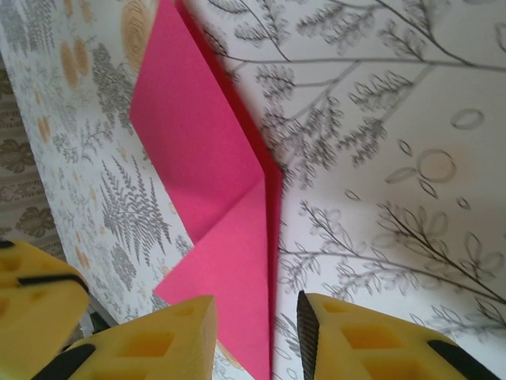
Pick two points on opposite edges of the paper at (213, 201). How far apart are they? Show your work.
Actual size ≈ 16.8 cm
Edges: (189, 31), (235, 358)
Size in the image = √((235 − 189)² + (358 − 31)²) = 330 px
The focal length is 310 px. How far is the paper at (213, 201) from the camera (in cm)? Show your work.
Depth = focal length × actual size ÷ size in the image = 310 × 16.8 ÷ 330 = 15.8 cm
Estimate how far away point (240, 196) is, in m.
0.14
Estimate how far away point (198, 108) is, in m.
0.15
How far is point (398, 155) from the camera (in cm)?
9.0
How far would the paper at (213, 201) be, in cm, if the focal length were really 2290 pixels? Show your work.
Depth = focal length × actual size ÷ size in the image = 2290 × 16.8 ÷ 330 = 116.6 cm
